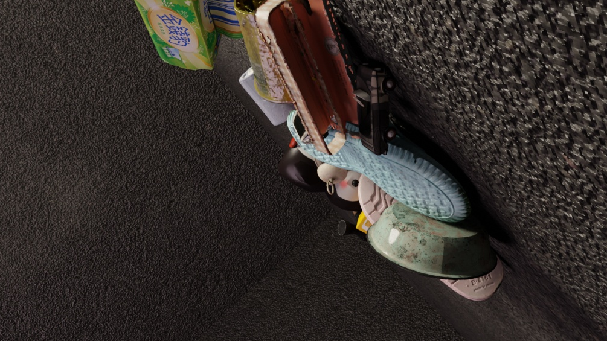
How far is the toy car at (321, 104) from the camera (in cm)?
63.5
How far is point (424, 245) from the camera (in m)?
0.64
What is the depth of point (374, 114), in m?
0.54
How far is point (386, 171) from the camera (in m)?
0.64
